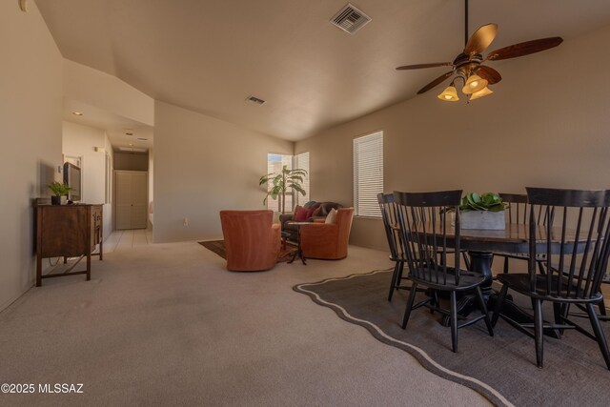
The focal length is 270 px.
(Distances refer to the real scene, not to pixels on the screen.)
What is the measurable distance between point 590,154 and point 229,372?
3.87 meters

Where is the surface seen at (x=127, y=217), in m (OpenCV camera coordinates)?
(-5.99, 0.48, 9.07)

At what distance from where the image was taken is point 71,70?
4.46m

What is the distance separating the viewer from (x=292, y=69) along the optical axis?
393cm

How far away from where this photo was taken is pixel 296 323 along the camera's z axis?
82.8 inches

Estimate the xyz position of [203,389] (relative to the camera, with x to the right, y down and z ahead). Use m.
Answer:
(-0.52, 0.94, 1.37)

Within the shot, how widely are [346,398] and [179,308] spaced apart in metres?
1.73

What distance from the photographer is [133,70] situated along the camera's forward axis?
15.1 ft

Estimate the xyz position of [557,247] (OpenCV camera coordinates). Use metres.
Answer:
(1.56, 0.27, 1.67)

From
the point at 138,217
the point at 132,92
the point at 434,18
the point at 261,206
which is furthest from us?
the point at 138,217

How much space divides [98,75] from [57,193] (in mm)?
2774

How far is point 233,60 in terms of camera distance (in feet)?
12.8

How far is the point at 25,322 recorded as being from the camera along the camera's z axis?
6.91 ft

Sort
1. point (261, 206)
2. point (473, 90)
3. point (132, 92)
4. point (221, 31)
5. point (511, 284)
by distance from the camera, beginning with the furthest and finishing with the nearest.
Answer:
point (261, 206) → point (132, 92) → point (221, 31) → point (473, 90) → point (511, 284)

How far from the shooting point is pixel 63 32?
11.9ft

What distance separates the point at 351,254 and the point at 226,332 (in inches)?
122

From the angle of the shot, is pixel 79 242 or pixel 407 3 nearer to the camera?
pixel 407 3

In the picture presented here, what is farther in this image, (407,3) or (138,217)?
(138,217)

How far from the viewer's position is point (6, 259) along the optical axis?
2.42 m

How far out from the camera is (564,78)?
2.94 m

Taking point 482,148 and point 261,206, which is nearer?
point 482,148

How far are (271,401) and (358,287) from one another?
6.05 feet

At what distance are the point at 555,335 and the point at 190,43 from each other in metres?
4.81
